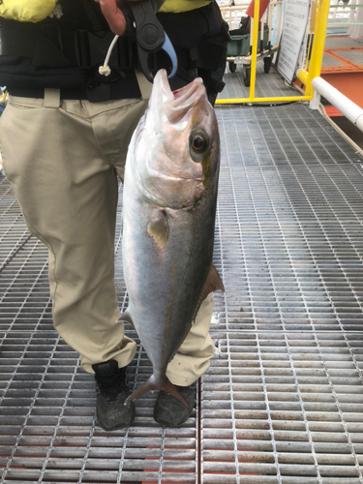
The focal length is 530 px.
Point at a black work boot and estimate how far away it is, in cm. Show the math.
Location: (112, 396)
Endpoints: (106, 361), (117, 428)
Apparent size = sqrt((117 - 106)^2 + (428 - 361)^2) = 68 px
Actual size ≈ 20.9 cm
Depth = focal length * actual size / apparent size = 530 * 20.9 / 68 = 162.9 cm
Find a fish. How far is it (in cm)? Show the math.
Location: (169, 221)
Endpoints: (158, 389), (164, 70)
Apparent size = sqrt((164 - 158)^2 + (389 - 70)^2) = 319 px
Actual size ≈ 75.2 cm
Depth = focal length * actual size / apparent size = 530 * 75.2 / 319 = 124.9 cm
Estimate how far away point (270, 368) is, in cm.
182.8
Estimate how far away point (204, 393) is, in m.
1.744
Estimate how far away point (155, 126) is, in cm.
118.2
